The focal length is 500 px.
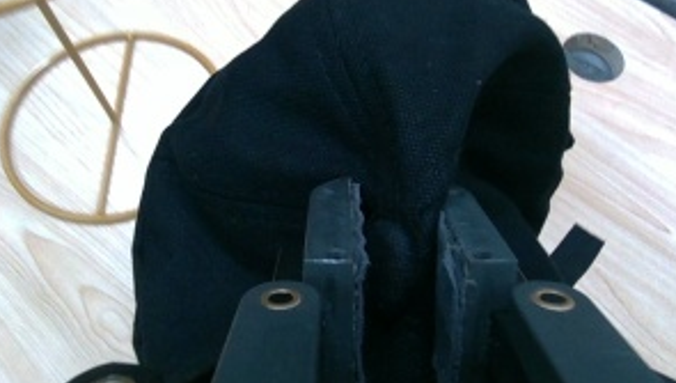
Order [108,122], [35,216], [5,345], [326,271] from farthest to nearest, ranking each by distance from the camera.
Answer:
[108,122]
[35,216]
[5,345]
[326,271]

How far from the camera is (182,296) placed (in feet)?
0.471

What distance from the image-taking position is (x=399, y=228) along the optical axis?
0.097 m

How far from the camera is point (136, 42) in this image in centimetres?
38.8

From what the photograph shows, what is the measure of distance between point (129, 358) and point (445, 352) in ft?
0.838

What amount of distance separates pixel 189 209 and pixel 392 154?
7.3cm

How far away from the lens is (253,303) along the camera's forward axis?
70 mm

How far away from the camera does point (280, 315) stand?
67 millimetres

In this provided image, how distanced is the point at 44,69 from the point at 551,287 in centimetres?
40.7

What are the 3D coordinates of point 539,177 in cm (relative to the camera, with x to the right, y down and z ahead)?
(6.9, -0.5, 16.9)

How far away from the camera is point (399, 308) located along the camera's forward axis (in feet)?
0.308

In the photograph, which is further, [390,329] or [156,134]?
[156,134]

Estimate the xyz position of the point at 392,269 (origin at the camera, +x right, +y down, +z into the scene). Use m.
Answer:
(0.010, 0.015, 0.094)

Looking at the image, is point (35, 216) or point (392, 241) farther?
point (35, 216)

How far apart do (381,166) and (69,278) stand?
0.273 m

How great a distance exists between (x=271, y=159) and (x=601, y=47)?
1.224ft

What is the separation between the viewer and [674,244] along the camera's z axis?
0.326 m

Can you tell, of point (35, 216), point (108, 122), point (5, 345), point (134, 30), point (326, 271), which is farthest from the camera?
point (134, 30)

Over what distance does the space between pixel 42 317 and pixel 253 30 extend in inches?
9.84

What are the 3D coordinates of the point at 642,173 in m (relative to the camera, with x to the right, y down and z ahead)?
(0.215, -0.013, 0.348)

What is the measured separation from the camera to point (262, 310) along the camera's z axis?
0.224 feet

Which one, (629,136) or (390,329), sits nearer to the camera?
(390,329)

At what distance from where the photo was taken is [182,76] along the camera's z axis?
375mm
